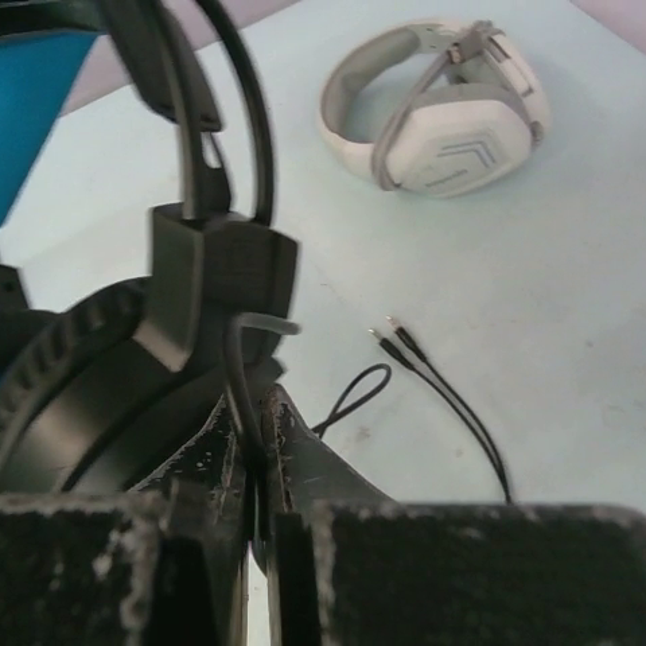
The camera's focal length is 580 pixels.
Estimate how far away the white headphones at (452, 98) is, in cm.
46.4
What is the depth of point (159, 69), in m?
0.15
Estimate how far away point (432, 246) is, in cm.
51.0
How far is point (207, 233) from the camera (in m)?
0.14
